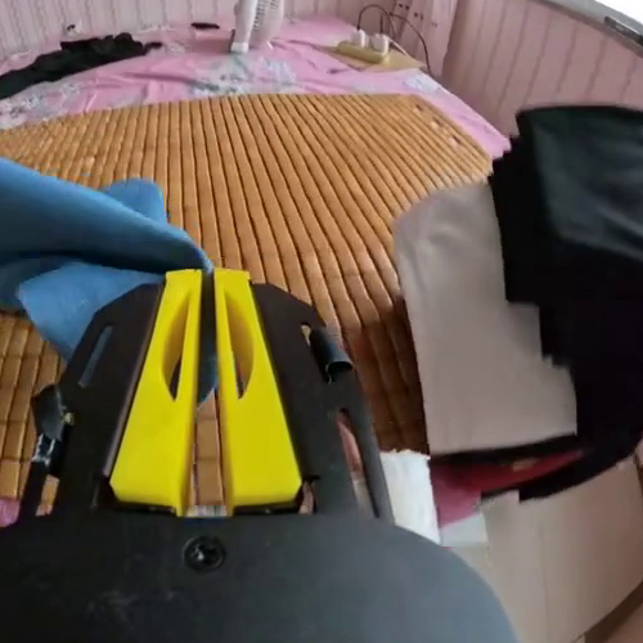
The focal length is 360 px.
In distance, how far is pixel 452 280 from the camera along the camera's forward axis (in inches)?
12.10

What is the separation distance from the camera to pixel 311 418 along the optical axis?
0.249ft

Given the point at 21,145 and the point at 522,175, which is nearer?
the point at 522,175

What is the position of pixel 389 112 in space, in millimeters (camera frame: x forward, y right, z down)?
(822, 197, -505)

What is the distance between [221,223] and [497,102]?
5.204ft

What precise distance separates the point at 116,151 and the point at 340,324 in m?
0.552

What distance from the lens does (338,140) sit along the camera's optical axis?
2.272 ft

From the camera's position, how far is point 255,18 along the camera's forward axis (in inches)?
35.82

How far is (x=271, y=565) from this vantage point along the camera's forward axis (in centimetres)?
4.8

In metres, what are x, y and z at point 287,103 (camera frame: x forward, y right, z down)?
(0.772, -0.056, -0.519)

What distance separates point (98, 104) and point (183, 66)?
0.342 m

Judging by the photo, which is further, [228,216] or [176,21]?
[176,21]

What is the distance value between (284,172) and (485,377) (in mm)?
475

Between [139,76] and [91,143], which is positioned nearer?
[91,143]

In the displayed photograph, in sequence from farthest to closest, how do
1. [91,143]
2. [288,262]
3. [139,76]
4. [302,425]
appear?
1. [139,76]
2. [91,143]
3. [288,262]
4. [302,425]

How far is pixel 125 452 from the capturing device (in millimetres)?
60

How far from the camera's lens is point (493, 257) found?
298 mm

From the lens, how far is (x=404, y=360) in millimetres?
424

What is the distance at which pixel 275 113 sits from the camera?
2.390ft

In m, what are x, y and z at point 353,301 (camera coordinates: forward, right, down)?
(0.461, 0.040, -0.024)

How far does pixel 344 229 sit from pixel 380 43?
956 millimetres

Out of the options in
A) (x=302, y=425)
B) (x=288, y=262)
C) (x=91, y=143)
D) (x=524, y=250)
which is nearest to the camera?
(x=302, y=425)

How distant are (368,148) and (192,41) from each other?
37.95 inches
